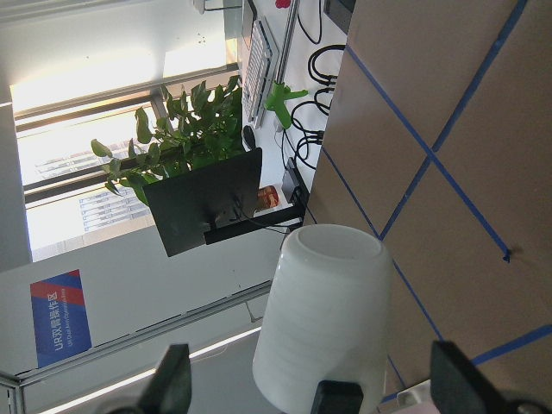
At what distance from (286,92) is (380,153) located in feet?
1.301

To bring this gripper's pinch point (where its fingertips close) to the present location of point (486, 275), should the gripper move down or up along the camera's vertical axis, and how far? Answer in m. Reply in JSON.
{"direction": "down", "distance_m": 0.028}

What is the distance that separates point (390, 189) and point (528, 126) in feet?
0.899

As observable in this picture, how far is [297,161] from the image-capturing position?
3.965 ft

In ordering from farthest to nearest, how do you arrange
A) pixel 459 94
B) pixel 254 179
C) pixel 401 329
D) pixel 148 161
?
pixel 148 161
pixel 254 179
pixel 401 329
pixel 459 94

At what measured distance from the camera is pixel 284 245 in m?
0.224

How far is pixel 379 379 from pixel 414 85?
1.334ft

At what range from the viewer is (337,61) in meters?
0.770

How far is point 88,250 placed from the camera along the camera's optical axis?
2.643 meters

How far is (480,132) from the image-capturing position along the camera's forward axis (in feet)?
1.436

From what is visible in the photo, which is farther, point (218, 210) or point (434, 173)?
point (218, 210)

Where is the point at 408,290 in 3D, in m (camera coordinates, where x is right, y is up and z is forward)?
(0.224, -0.143, 0.690)

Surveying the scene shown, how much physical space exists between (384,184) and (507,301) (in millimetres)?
253

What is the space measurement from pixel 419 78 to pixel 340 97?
0.708 ft

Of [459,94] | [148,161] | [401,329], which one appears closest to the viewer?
[459,94]

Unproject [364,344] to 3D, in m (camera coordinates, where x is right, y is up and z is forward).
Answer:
(0.045, -0.071, 0.207)

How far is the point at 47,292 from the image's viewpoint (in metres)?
2.460

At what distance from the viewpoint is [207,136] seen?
3006 millimetres

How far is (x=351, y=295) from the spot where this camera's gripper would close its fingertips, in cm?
5.1

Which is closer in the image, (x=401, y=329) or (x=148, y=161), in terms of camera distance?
(x=401, y=329)

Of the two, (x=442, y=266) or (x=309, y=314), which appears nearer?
(x=309, y=314)

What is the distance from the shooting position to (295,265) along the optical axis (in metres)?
0.211

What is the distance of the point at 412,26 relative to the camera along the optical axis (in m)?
0.485

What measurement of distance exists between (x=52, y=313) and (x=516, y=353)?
2547 millimetres

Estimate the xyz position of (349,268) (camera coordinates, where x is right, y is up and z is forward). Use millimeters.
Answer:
(37, -31, 204)

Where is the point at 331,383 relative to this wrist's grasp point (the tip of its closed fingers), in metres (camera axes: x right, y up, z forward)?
(0.016, -0.033, 0.047)

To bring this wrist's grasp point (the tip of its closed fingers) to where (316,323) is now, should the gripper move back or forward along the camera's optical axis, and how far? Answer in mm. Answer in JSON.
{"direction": "forward", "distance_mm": 46}
